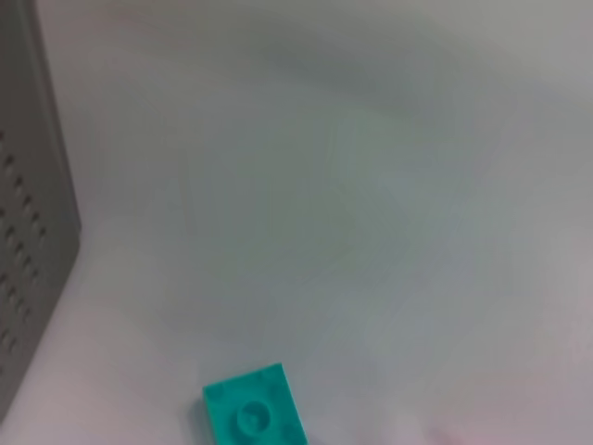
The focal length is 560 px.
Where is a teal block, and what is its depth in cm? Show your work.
Location: (255, 413)
Endpoints: (211, 430), (295, 403)
Span in pixels = √((295 − 211)² + (430 − 403)²) = 88 px
Actual span ≈ 3.2 cm
Distance = focal length × actual span / span in pixels = 560 × 3.2 / 88 = 20.4 cm
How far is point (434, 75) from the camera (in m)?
0.320
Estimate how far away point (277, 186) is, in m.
0.269
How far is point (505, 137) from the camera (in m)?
0.309
